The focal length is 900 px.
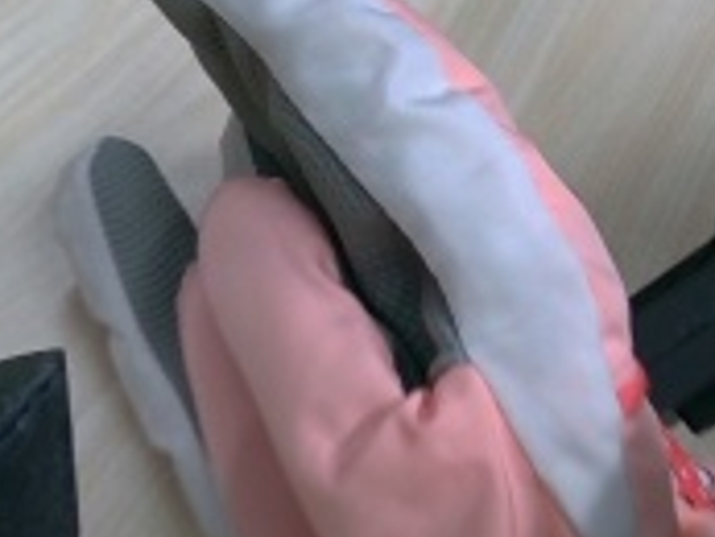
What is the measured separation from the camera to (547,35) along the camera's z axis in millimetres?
280

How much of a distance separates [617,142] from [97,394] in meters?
0.164

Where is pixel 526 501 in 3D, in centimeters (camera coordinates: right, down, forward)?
(2.1, 2.9, 11.0)

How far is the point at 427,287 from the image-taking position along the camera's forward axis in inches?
4.82

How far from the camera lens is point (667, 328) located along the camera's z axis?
0.159 metres

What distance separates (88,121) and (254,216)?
0.326ft

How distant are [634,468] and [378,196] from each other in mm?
44

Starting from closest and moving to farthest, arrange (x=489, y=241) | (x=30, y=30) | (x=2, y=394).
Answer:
(x=2, y=394)
(x=489, y=241)
(x=30, y=30)

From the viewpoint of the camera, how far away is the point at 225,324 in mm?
141

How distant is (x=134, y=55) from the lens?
233 millimetres

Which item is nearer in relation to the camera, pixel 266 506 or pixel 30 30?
pixel 266 506

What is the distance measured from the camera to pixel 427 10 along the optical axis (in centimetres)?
27.3

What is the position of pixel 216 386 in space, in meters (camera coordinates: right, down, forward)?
(-0.024, 0.020, 0.148)

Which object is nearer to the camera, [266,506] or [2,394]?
[2,394]

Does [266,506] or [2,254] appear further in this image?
[2,254]

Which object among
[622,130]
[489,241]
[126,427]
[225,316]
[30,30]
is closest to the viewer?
[489,241]

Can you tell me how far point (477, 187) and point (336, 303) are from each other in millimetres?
25

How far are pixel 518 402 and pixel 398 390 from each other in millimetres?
15

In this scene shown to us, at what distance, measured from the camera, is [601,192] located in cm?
24.9

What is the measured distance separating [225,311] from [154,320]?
0.033m

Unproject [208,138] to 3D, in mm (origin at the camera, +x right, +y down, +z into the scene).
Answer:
(-37, -32, 225)

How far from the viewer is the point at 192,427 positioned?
158mm

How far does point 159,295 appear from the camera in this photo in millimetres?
166
